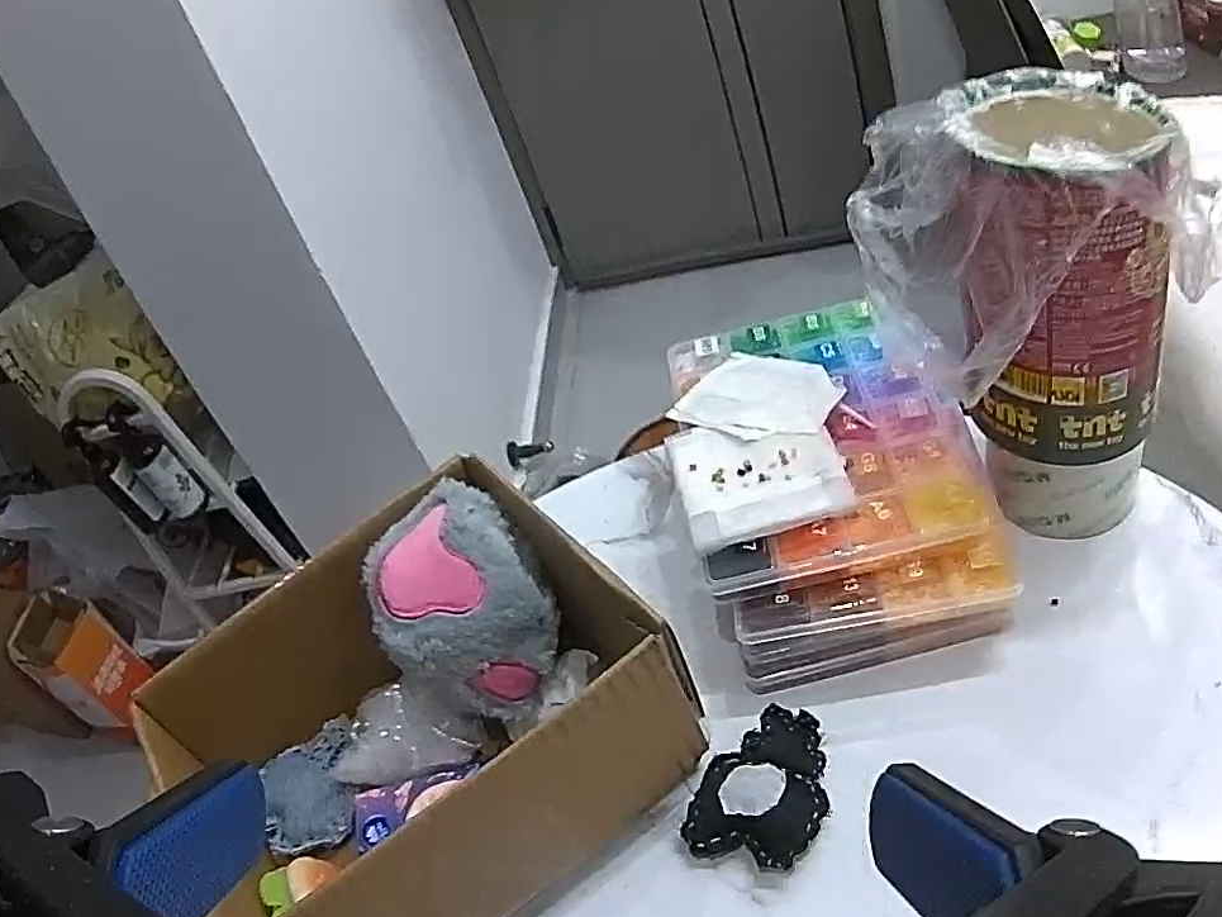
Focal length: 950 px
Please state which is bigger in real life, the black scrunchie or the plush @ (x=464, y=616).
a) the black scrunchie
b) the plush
b) the plush
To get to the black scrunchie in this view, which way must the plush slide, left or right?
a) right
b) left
a) right
